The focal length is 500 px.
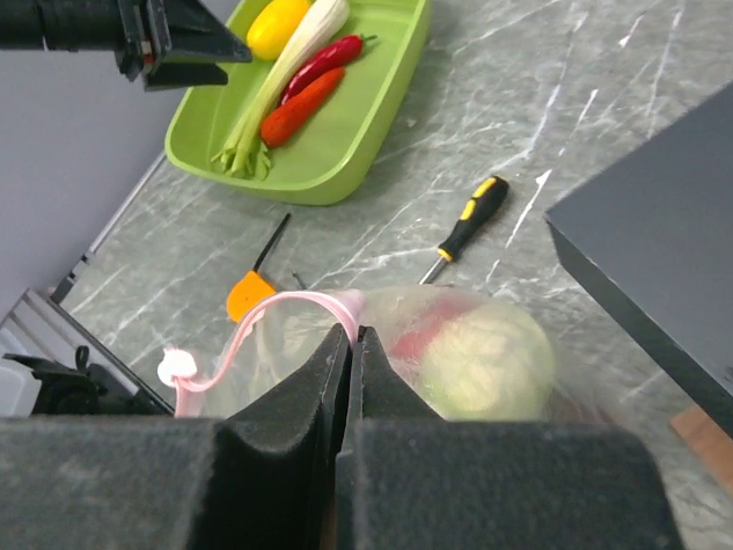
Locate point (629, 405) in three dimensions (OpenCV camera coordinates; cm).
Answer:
(22.1, 11.0, 41.8)

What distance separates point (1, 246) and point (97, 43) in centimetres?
40.7

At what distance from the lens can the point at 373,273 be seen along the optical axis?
549 mm

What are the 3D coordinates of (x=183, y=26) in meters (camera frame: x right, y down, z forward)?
(-0.150, -0.205, 0.411)

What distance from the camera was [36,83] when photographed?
24.61 inches

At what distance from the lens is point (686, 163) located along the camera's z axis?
20.8cm

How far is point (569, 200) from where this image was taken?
22.6cm

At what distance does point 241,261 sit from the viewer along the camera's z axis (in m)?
0.617

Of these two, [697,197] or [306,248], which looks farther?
[306,248]

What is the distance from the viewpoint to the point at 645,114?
20.22 inches

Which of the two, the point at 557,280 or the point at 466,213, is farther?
the point at 466,213

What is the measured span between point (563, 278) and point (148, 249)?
52.3cm

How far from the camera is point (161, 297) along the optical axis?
0.639 meters

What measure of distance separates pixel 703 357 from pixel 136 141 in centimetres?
78.1

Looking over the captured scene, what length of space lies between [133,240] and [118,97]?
206 millimetres

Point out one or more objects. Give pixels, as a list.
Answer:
- cauliflower (486, 363)
- pink zipper (310, 297)

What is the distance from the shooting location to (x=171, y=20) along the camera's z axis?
404mm

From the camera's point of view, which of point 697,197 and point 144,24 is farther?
point 144,24
